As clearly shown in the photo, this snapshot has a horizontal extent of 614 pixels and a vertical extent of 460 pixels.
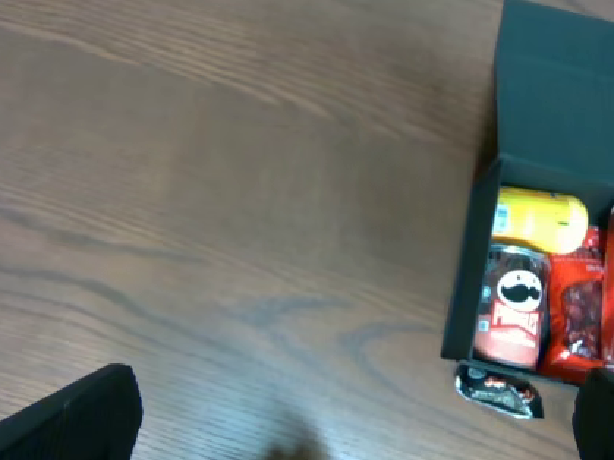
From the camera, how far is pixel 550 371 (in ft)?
1.348

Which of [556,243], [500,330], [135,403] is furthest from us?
[556,243]

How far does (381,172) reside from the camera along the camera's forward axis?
0.493 m

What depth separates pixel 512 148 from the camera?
41.3 centimetres

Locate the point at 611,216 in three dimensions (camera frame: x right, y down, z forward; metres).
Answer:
(0.286, -0.013, 0.418)

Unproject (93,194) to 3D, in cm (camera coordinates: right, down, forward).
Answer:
(-21.5, -3.7, 50.2)

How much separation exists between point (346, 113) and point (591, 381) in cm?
45.2

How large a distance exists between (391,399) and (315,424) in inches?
2.93

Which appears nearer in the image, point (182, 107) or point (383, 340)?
point (383, 340)

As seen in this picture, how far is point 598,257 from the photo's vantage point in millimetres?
431

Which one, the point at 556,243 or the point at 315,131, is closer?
the point at 556,243

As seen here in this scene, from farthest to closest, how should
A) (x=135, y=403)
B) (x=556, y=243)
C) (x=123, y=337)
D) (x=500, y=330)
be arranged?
(x=123, y=337) > (x=556, y=243) > (x=500, y=330) > (x=135, y=403)

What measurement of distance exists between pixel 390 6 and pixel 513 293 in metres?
0.354

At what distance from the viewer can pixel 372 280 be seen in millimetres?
469

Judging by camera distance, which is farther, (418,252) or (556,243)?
(418,252)

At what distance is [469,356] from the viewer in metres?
0.374

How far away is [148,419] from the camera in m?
0.451

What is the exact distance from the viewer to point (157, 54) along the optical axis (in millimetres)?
535

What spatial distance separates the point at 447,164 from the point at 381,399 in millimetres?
246

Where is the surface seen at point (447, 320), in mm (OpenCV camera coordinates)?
(138, 88, 455)

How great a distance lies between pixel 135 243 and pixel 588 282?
43.9 centimetres

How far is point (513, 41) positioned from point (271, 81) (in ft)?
0.917

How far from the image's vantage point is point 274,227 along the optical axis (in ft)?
1.593
